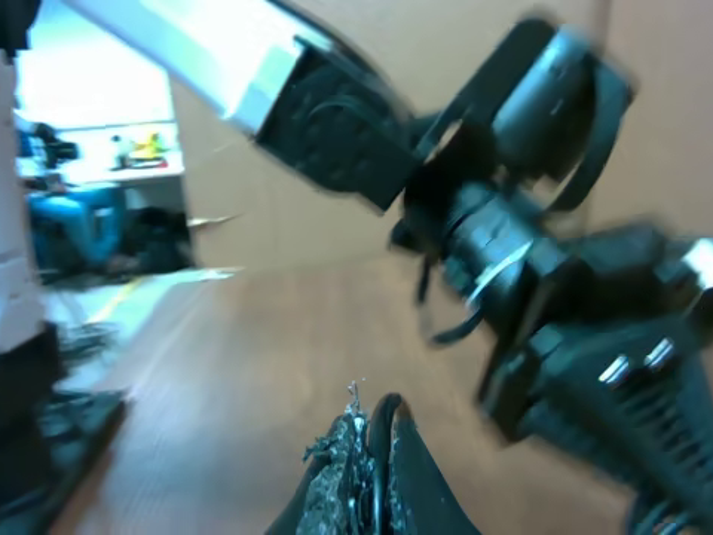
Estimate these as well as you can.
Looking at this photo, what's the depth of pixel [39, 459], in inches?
Maybe 15.8 inches.
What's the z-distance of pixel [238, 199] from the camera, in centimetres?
About 90.9 centimetres from the camera.
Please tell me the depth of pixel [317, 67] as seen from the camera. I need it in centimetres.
About 22.0 centimetres.
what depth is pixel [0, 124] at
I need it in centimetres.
Looks like 31.4 centimetres.
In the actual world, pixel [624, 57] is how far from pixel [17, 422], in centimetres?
Looks like 93.9 centimetres.
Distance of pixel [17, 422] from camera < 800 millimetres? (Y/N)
Y
